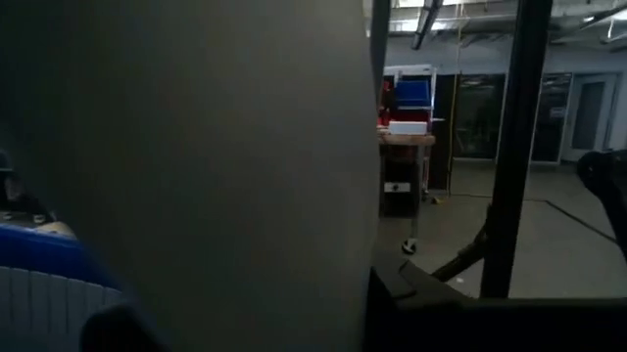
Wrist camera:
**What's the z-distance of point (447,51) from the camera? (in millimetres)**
4199mm

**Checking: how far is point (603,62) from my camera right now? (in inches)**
163.9in

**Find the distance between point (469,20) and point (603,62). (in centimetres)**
189.0cm

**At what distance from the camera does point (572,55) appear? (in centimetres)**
422.6cm

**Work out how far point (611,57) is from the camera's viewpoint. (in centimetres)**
413.2cm

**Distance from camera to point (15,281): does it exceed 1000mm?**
no

